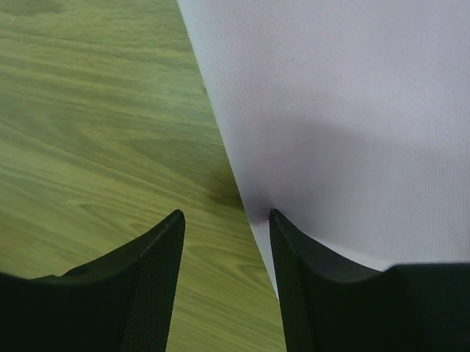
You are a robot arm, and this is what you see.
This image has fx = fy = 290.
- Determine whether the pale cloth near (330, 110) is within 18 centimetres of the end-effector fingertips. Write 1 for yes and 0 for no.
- 1
